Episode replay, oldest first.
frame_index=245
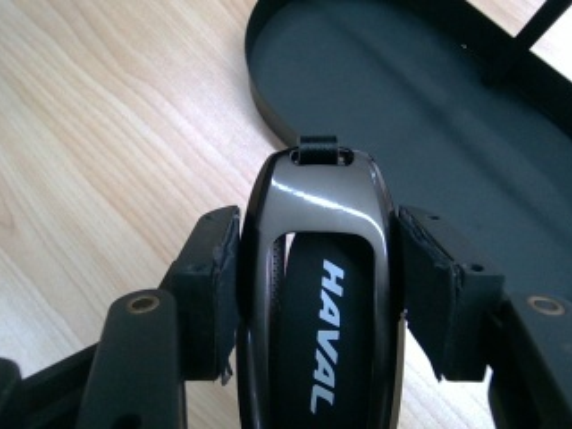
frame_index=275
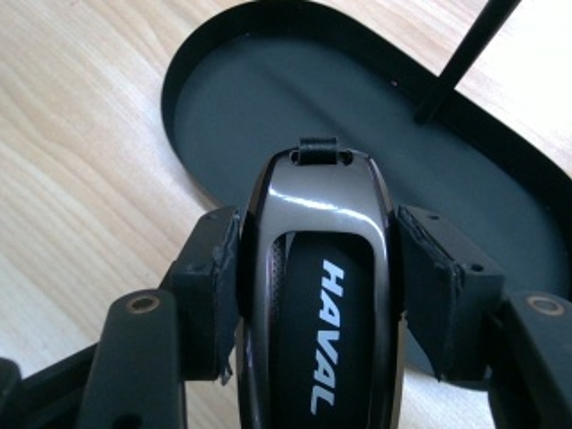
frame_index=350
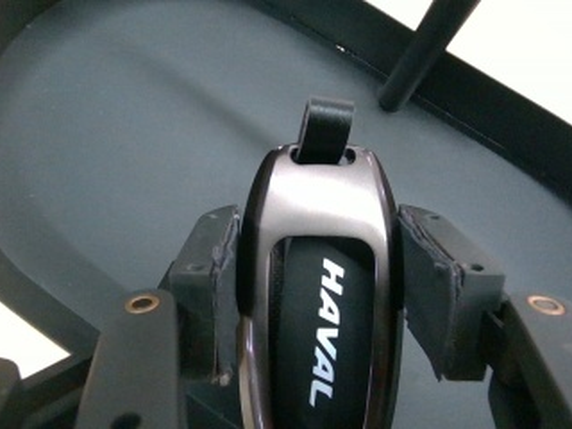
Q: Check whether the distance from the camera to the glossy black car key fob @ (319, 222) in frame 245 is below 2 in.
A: Nope
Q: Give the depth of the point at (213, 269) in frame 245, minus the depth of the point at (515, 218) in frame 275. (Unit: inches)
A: -7.3 in
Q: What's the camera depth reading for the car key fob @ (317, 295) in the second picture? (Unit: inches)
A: 3.4 in
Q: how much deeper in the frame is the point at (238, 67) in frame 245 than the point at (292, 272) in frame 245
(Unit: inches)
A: 7.6 in
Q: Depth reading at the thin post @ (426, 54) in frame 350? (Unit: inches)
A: 5.1 in
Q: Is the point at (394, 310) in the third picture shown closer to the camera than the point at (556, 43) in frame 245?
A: Yep
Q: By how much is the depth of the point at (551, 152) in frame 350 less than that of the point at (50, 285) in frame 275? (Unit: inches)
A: 3.4 in
